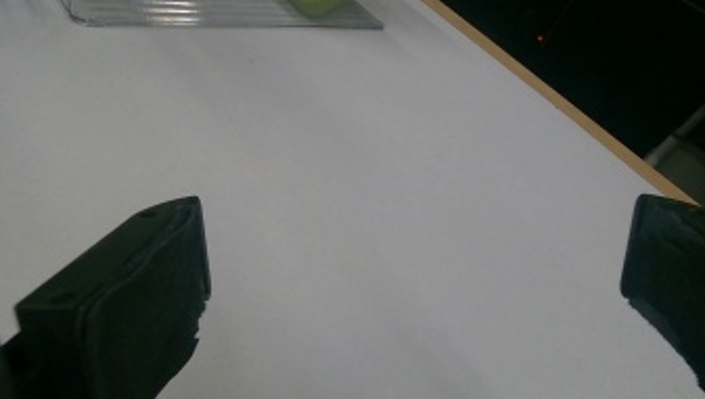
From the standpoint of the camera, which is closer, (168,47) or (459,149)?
(168,47)

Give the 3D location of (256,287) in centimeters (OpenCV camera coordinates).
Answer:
(-3.8, 3.5, 18.3)

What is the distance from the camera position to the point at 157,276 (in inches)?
2.84

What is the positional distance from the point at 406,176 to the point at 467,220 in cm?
4.3

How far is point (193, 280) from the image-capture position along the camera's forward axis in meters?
0.084

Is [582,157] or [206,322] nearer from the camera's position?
[206,322]

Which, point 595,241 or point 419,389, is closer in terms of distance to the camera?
point 419,389

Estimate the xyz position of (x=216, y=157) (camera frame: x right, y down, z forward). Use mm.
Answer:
(-66, -21, 224)

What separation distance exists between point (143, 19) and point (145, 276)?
0.872 feet

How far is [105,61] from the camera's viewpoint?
0.805ft

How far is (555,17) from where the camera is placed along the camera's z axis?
174.6 centimetres

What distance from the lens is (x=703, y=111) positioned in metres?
1.323

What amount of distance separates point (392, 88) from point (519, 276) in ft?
0.553

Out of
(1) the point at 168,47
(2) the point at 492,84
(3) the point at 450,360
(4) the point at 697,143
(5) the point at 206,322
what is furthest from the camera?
(4) the point at 697,143

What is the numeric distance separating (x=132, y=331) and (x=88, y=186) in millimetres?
145

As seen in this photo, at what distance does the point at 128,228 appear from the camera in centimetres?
7.8

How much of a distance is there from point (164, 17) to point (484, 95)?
256 millimetres

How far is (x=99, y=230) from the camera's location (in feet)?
0.579

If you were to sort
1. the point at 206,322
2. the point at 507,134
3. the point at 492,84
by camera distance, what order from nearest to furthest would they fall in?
the point at 206,322, the point at 507,134, the point at 492,84

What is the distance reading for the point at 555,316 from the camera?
23.0 cm

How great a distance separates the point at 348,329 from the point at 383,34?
11.70 inches

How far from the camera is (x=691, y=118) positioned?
4.444ft

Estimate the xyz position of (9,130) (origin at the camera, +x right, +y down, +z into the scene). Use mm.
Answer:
(-142, -29, 194)
